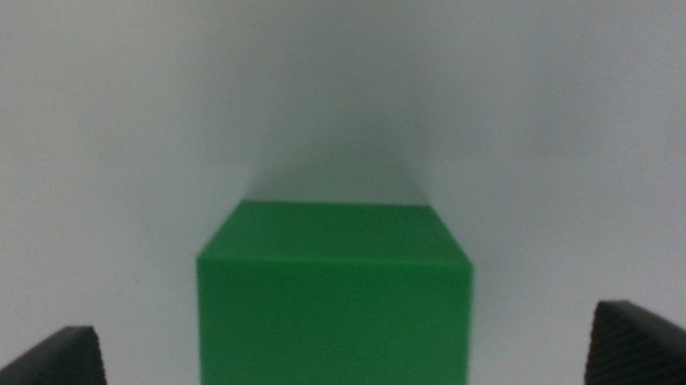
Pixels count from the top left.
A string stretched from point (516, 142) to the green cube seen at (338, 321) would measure 0.071 m.
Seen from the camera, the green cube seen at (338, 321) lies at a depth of 0.125 m.
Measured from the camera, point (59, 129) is 0.160 m away.
